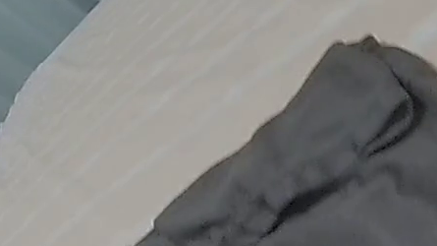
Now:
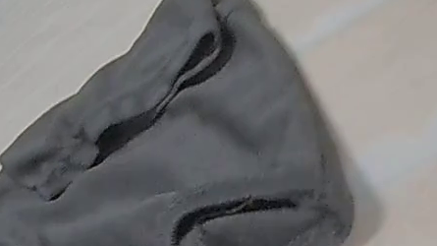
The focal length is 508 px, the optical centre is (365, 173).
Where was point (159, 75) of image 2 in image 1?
[343, 142]
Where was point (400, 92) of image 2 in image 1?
out of view
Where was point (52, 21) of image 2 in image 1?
[164, 68]
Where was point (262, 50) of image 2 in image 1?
out of view
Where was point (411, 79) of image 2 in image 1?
out of view
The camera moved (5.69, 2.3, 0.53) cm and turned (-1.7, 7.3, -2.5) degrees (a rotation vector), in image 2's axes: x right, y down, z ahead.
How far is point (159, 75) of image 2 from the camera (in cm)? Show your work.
Same point in image 1: (343, 142)
Lens distortion: too large to triangulate
Estimated depth ≈ 21.7 cm
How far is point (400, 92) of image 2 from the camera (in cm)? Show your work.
Same point in image 1: out of view, so can't triangulate
Estimated depth ≈ 16.1 cm
